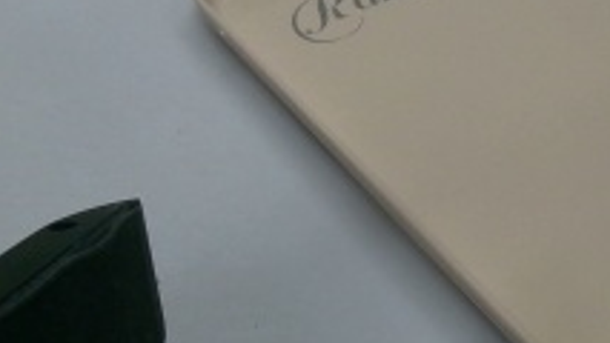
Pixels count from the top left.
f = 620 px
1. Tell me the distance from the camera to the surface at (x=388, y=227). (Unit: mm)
195 millimetres
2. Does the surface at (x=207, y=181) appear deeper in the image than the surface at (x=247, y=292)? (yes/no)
yes
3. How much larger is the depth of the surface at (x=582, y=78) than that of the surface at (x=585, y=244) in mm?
51 millimetres
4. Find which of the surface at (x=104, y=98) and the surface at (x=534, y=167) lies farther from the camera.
the surface at (x=104, y=98)
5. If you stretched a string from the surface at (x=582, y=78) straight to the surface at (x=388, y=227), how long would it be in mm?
104 millimetres
